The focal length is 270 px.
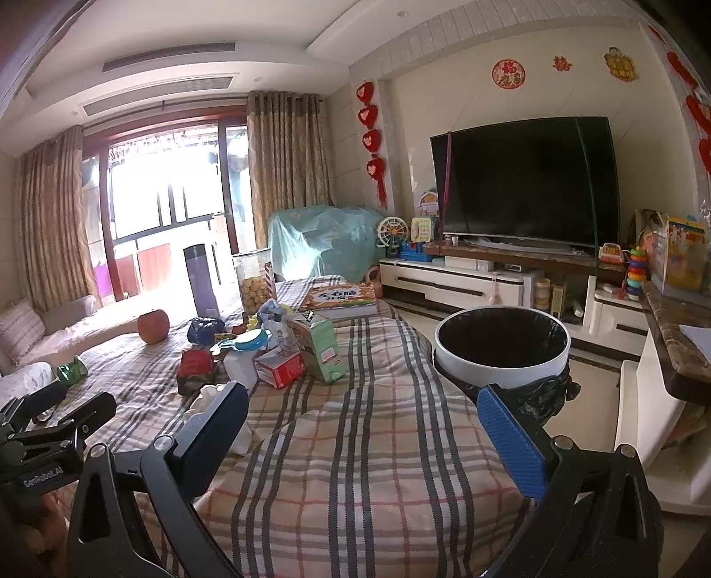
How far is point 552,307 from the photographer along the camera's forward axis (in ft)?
3.945

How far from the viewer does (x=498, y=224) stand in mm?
1459

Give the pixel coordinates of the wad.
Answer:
(208, 395)

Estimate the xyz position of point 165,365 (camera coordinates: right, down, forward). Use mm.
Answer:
(-353, 108, 393)

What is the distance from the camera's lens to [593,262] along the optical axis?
37.74 inches

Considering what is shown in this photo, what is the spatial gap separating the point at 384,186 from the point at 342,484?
2387mm

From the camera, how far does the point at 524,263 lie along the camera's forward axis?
1.246m

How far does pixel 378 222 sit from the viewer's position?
218.0cm

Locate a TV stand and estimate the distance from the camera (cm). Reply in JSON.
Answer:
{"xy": [489, 279], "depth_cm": 142.1}

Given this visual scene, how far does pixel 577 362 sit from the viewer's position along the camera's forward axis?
971 mm

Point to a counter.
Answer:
(675, 342)

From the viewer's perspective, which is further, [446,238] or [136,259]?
[136,259]

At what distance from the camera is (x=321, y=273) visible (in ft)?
6.474

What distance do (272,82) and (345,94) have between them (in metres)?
0.821

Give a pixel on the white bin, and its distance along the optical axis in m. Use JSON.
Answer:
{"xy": [502, 351], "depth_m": 0.424}

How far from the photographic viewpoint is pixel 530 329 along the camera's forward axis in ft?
1.281

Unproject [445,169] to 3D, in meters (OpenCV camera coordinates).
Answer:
(0.552, -0.897, 1.599)

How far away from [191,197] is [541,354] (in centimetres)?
438.4

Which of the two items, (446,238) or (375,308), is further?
(446,238)

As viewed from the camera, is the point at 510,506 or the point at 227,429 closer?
the point at 227,429

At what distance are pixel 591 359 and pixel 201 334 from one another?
151.9cm
